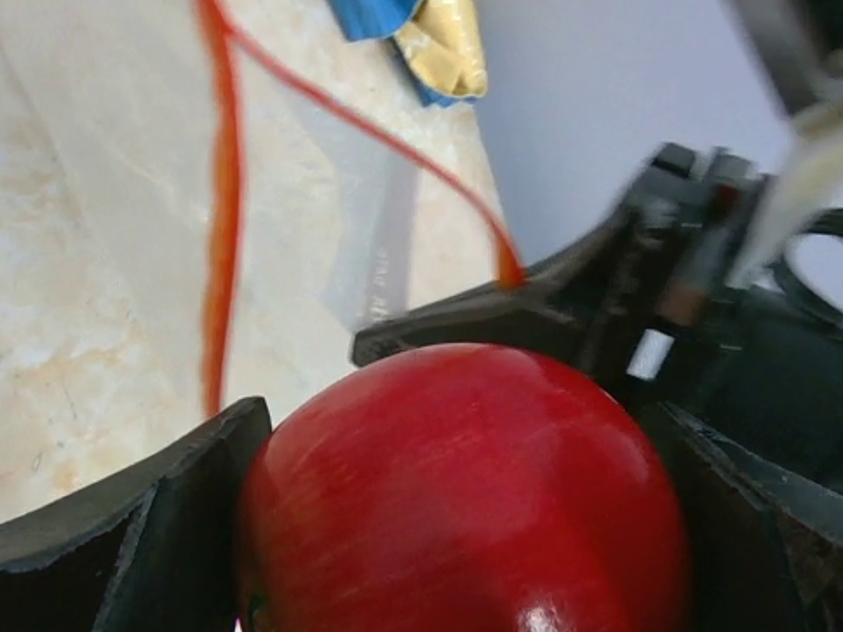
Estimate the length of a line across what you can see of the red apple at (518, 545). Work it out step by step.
Real size ≈ 6.7 cm
Edges: (241, 545), (687, 545)
Size in pixels = 687 − 241 = 446 px
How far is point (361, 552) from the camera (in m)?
0.089
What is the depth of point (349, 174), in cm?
51.5
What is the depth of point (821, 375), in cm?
15.1
